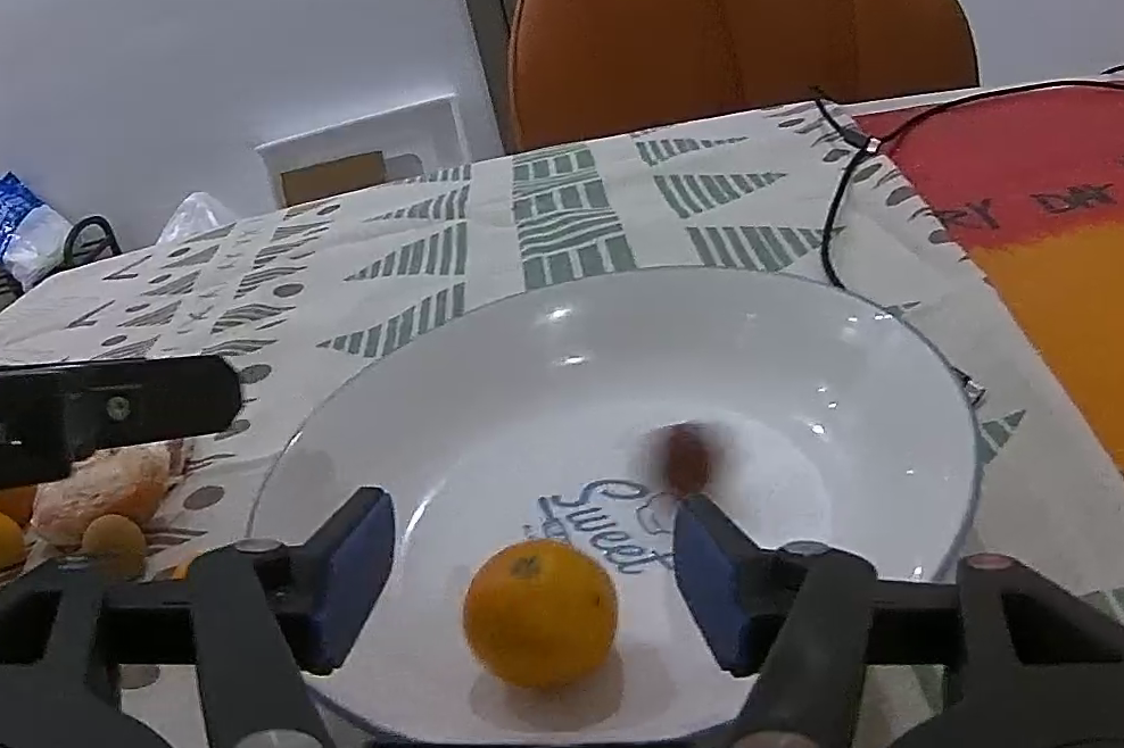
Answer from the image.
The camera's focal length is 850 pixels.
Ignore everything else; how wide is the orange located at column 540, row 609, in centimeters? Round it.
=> 4
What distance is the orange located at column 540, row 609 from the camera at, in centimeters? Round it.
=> 19
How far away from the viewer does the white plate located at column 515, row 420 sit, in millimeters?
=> 295
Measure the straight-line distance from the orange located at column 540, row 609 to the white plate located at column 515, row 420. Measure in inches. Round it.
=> 4
